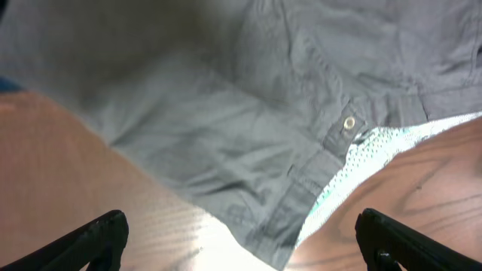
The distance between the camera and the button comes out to 29.6 centimeters.
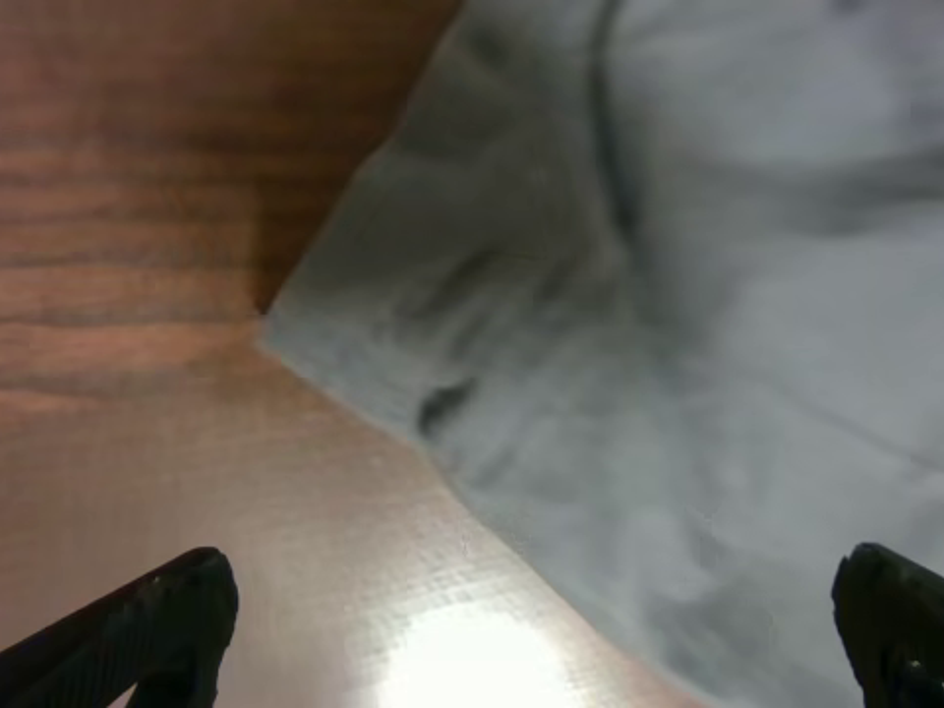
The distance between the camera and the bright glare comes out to 19.9 centimeters.
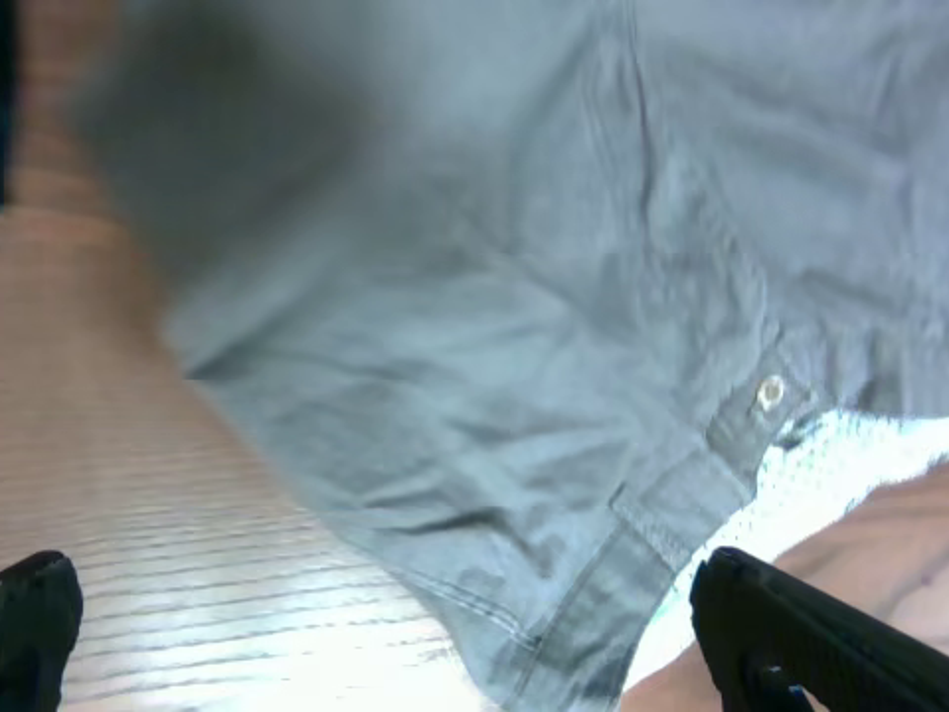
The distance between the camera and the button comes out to 30.5 centimeters.
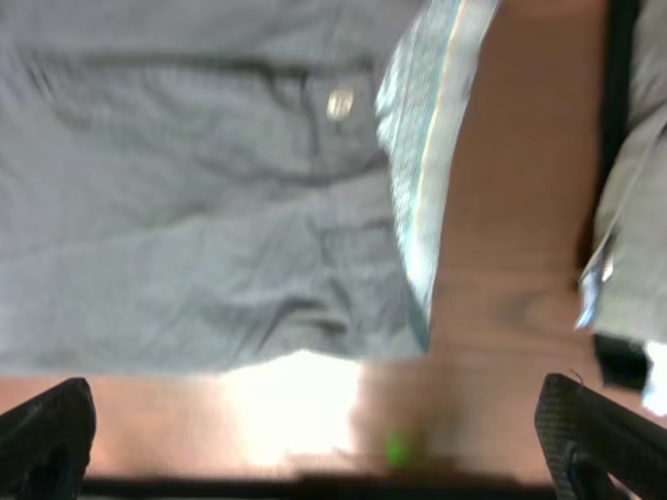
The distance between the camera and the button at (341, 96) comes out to 27.9 centimeters.
